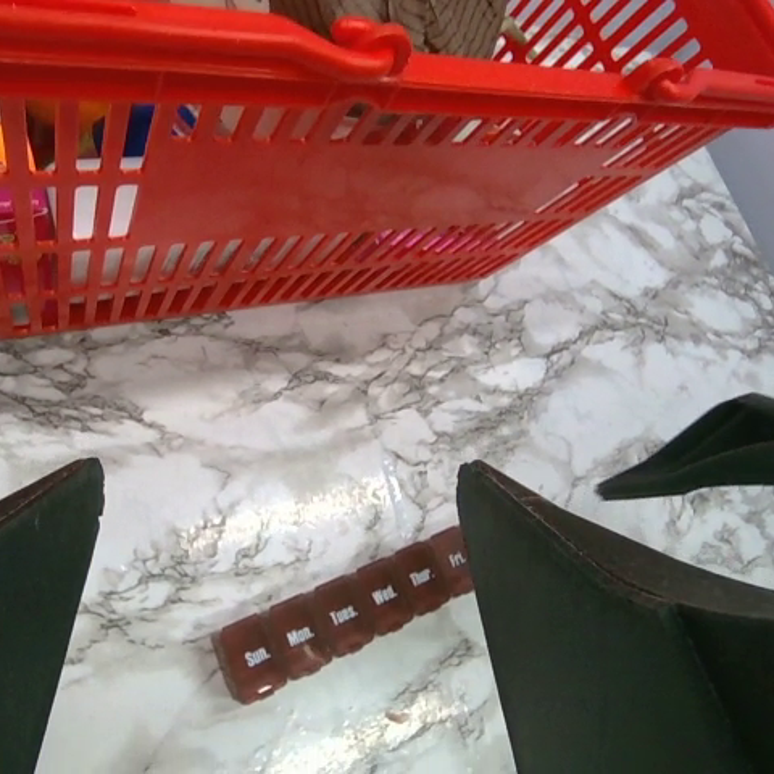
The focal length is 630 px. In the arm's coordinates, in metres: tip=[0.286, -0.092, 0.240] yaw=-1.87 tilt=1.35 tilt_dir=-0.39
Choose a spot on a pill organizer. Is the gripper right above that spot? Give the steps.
Pill organizer: pixel (349, 621)
Going straight down, the gripper lands at: (131, 600)
Error right in the picture: about 0.117 m
Error up in the picture: about -0.008 m
Picture right, in the arm's axes = (cos(yaw), sin(yaw)) = (cos(-1.87), sin(-1.87)) = (-0.295, -0.956)
Picture up, in the arm's axes = (-sin(yaw), cos(yaw)) = (0.956, -0.295)
Move = error right * picture right + error up * picture up = 0.117 * (-0.295, -0.956) + (-0.008) * (0.956, -0.295) = (-0.042, -0.109) m
New position = tip + move = (0.286, -0.092) + (-0.042, -0.109) = (0.244, -0.201) m
Length of the move = sqrt((-0.042)^2 + (-0.109)^2) = 0.117 m
Lined up (within 0.02 m)? 0.117 >= 0.02, so no
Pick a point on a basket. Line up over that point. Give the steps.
Basket: pixel (268, 210)
Going straight down, the gripper lands at: (131, 600)
Error right in the picture: about 0.020 m
Error up in the picture: about 0.153 m
Picture right, in the arm's axes = (cos(yaw), sin(yaw)) = (cos(-1.87), sin(-1.87)) = (-0.295, -0.956)
Picture up, in the arm's axes = (-sin(yaw), cos(yaw)) = (0.956, -0.295)
Move = error right * picture right + error up * picture up = 0.020 * (-0.295, -0.956) + 0.153 * (0.956, -0.295) = (0.140, -0.064) m
New position = tip + move = (0.286, -0.092) + (0.140, -0.064) = (0.426, -0.156) m
Length of the move = sqrt(0.140^2 + (-0.064)^2) = 0.154 m
Lined up already (within 0.02 m)? 0.154 >= 0.02, so no
